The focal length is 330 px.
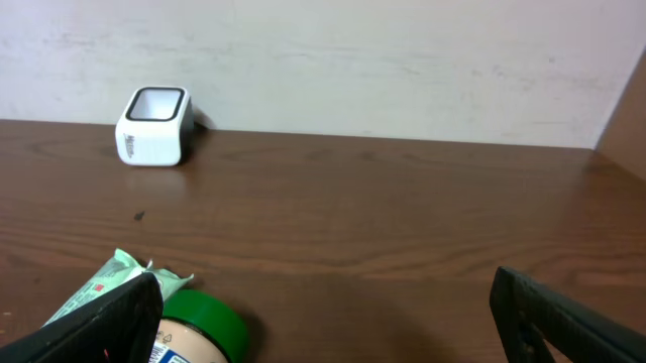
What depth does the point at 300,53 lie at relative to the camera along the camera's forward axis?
533 mm

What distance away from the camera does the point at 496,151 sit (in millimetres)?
587

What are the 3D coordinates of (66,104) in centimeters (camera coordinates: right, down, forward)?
(-45.1, -13.5, 57.6)

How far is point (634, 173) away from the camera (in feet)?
1.771

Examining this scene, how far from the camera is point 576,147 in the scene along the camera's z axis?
618 mm

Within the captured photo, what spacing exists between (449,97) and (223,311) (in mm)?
513

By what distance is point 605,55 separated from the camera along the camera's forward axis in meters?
0.535

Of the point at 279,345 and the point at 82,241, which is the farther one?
the point at 82,241

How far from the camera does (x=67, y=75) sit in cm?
55.0

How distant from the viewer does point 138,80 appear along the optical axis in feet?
1.815

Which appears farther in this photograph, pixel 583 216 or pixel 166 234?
pixel 583 216

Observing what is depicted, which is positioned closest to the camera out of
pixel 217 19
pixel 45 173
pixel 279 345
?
pixel 279 345

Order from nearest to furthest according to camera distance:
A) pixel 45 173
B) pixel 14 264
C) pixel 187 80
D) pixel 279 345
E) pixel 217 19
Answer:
pixel 279 345 → pixel 14 264 → pixel 45 173 → pixel 217 19 → pixel 187 80

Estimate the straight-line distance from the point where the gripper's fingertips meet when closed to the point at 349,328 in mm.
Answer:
200

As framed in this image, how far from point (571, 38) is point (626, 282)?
39.5 cm

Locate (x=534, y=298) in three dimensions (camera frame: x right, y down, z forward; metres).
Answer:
(0.051, 0.028, 0.077)

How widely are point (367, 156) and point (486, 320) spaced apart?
0.309 metres

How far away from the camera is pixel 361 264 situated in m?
0.333

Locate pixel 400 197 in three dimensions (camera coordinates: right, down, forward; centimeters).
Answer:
(10.8, 2.3, 44.4)

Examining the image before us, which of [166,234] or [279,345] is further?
[166,234]

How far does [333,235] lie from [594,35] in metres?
0.538

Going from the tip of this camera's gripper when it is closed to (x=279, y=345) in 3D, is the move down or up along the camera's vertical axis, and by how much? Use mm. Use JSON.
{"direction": "down", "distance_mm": 95}

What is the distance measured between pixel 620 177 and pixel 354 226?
1.537ft

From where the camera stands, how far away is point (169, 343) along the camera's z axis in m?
0.184

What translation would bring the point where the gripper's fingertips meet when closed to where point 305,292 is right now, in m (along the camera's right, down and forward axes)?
(-0.013, 0.069, 0.205)

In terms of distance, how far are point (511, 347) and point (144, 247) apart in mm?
344

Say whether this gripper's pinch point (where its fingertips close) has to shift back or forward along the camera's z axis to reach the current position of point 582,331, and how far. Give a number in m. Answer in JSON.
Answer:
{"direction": "back", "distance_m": 0.031}
